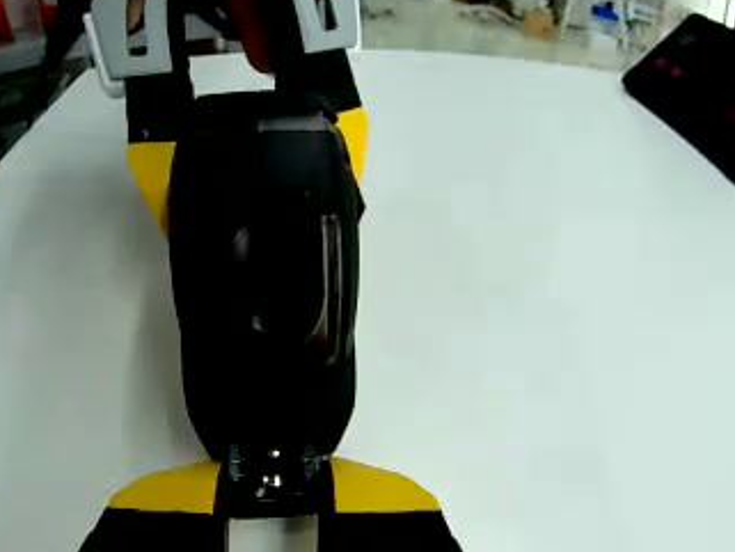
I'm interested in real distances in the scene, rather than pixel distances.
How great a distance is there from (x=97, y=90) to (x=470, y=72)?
35.0 centimetres

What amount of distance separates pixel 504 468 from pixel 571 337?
0.221 feet

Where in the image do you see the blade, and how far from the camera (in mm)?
[273, 479], 111 mm

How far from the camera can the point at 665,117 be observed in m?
0.401

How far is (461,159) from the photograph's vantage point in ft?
0.948

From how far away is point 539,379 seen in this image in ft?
0.545

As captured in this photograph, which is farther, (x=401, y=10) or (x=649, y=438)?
(x=401, y=10)

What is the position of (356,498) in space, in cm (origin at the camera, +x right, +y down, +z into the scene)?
(-0.1, 4.6, 9.3)

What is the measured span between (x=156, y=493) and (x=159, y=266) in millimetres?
127

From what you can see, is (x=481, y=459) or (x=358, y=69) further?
(x=358, y=69)

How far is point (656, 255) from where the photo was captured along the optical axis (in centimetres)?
23.2

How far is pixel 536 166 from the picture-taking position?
293mm

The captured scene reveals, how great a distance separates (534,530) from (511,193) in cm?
18.6

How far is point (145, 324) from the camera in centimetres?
16.5

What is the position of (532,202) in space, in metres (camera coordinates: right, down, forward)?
(0.093, -0.038, 0.257)

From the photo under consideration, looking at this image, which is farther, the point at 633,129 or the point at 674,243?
the point at 633,129

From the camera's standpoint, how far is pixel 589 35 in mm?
3689

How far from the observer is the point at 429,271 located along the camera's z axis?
0.674ft
